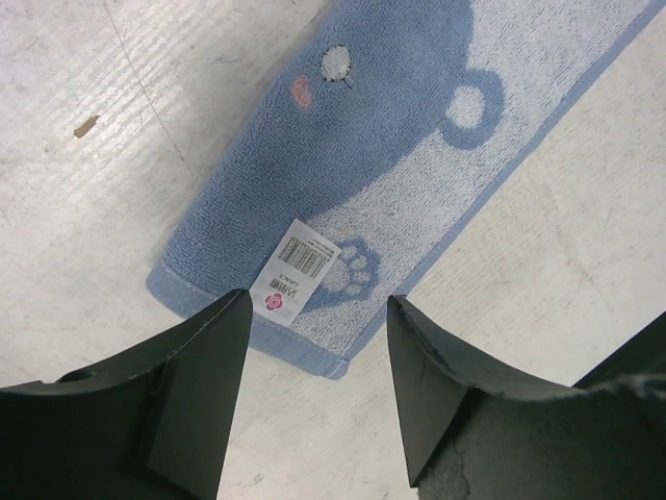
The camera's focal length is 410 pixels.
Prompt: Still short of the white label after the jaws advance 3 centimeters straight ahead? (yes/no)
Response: yes

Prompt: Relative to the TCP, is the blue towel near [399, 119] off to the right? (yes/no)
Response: yes

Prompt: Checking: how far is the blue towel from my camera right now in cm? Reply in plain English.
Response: Around 19.6 centimeters.

